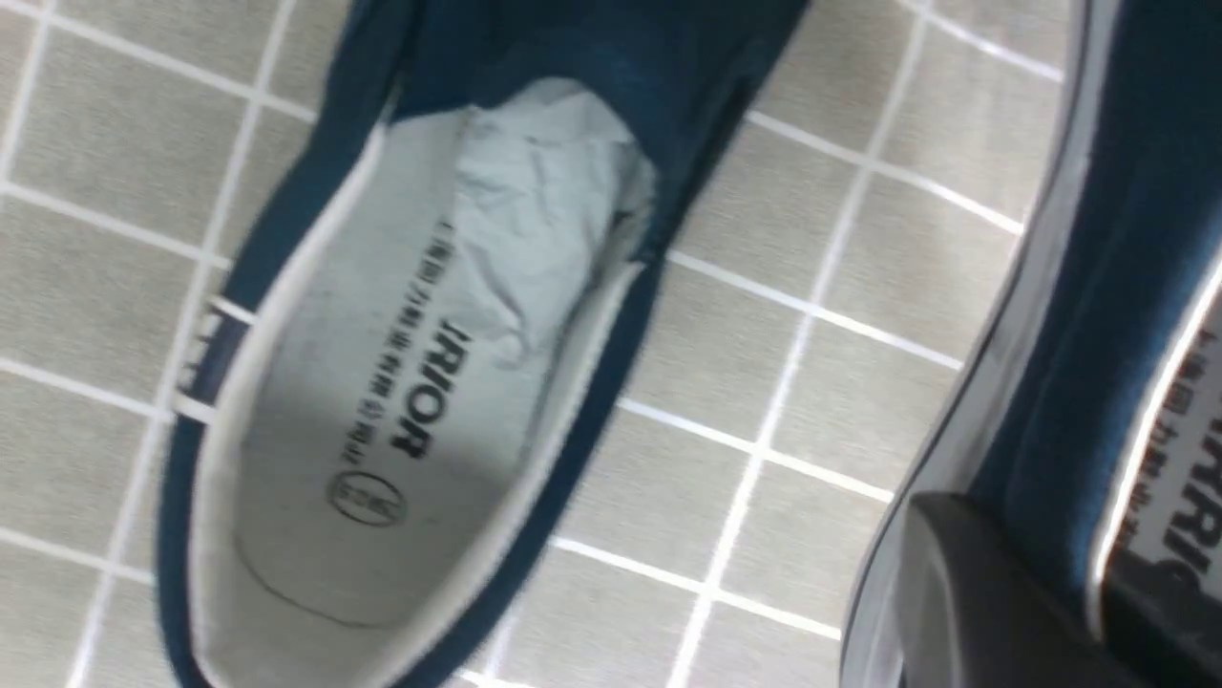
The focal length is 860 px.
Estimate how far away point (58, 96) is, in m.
0.20
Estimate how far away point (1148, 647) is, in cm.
8.3
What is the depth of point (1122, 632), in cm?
8.6
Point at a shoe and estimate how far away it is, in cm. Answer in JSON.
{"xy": [426, 318], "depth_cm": 20.2}
